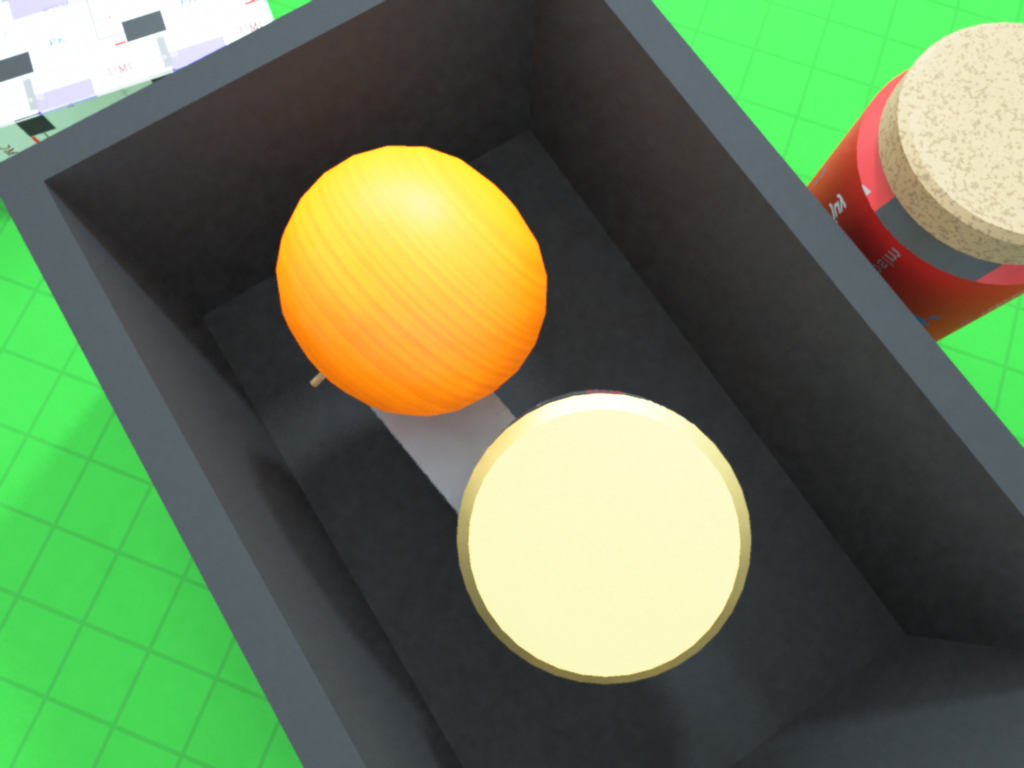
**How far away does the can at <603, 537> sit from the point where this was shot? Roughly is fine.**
213 mm

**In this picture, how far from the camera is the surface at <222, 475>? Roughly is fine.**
213 mm

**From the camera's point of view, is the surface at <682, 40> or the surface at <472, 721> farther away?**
the surface at <472, 721>

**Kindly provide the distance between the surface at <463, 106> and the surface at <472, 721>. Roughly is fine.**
248 mm

